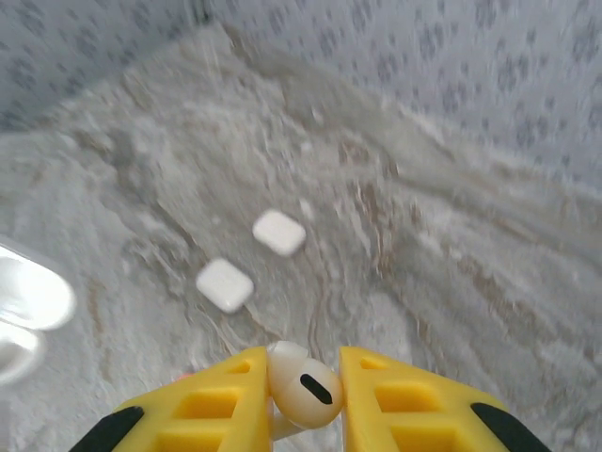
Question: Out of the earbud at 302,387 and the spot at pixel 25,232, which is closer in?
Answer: The earbud at 302,387.

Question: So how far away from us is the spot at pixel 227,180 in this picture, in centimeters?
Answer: Maybe 49.4 centimeters.

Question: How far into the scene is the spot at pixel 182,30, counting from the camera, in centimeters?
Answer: Depth: 76.0 centimeters.

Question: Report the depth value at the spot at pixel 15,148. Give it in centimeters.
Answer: 52.5 centimeters.

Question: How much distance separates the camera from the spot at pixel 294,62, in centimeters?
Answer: It's roughly 64.7 centimeters from the lens.

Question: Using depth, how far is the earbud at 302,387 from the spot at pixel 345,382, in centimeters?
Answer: Somewhere around 1.1 centimeters.

